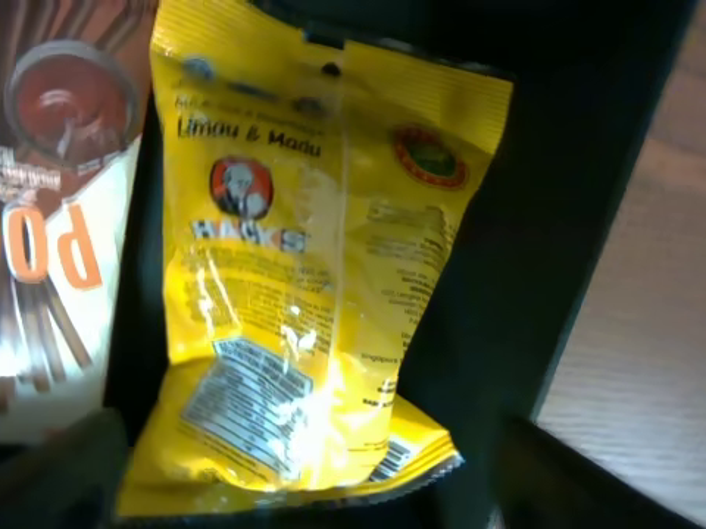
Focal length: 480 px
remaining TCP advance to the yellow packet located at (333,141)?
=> approx. 6.0 cm
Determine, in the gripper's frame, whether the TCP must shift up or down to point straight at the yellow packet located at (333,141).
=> up
